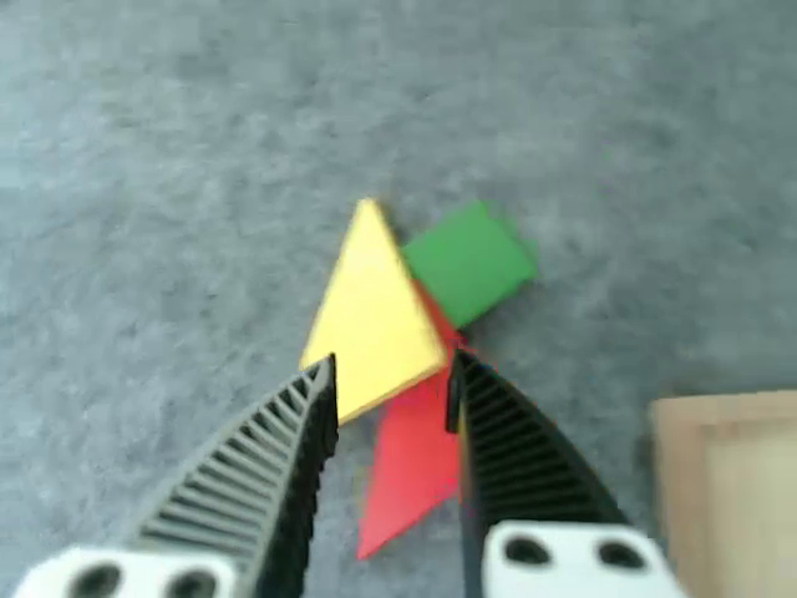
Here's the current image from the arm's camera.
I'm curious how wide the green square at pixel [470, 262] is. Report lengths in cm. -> Probably around 3.7 centimeters.
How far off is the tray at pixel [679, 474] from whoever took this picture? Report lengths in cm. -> Roughly 18.1 centimeters.
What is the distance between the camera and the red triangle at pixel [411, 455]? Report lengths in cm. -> Close to 18.5 centimeters.
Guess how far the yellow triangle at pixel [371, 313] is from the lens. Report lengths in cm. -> Close to 18.9 centimeters.
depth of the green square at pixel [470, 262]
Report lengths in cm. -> The camera is 19.2 centimeters from the green square at pixel [470, 262].
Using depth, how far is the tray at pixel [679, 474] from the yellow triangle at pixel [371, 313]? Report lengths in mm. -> About 112 millimeters, straight-line.
